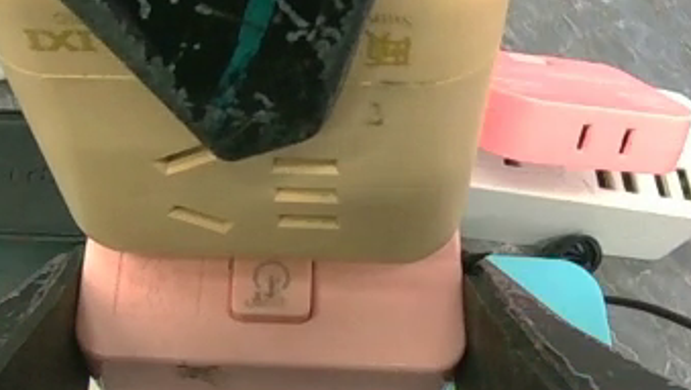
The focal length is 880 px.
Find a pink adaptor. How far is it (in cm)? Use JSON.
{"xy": [261, 356], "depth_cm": 12.8}
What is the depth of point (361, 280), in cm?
13.2
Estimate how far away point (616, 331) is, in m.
0.28
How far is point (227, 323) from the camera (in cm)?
12.9
